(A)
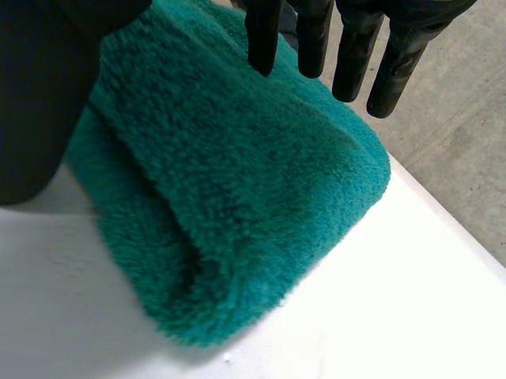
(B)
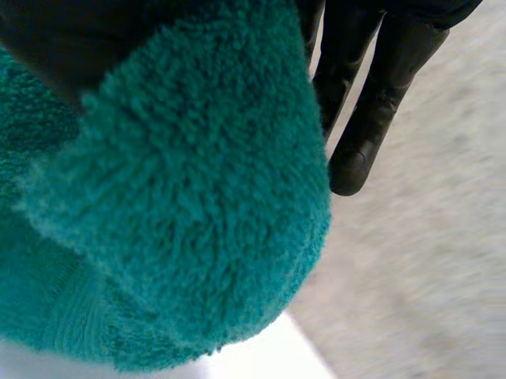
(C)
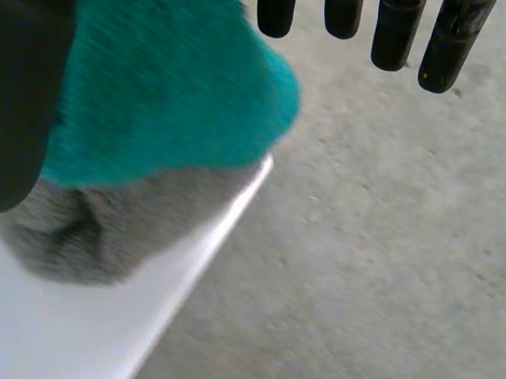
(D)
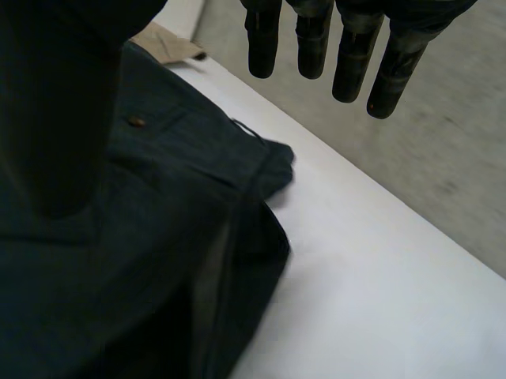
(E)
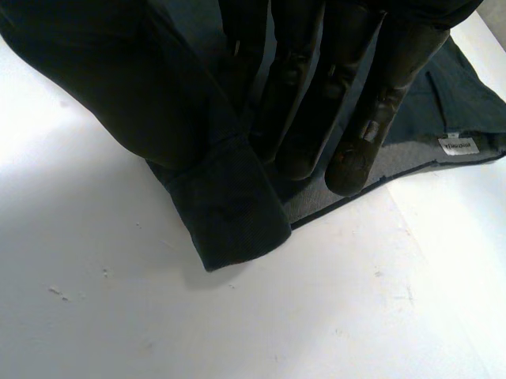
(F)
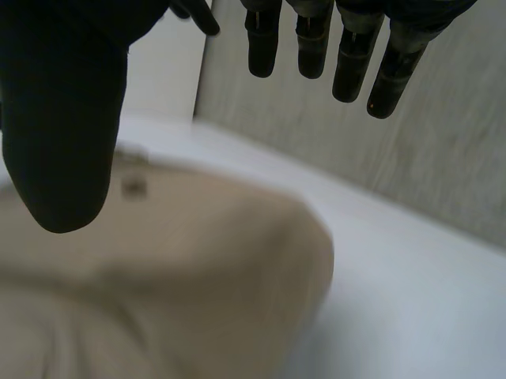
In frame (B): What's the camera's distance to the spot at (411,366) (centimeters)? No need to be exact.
45 cm
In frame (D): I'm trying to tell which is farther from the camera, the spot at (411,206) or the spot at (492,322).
The spot at (411,206)
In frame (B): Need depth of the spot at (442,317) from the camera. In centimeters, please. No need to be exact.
45 cm
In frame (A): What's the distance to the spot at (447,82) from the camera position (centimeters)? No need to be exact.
59 cm
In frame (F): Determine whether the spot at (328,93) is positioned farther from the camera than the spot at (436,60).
Yep
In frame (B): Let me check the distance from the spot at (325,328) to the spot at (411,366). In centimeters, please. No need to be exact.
13 cm
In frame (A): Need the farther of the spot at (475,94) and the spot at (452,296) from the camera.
The spot at (475,94)
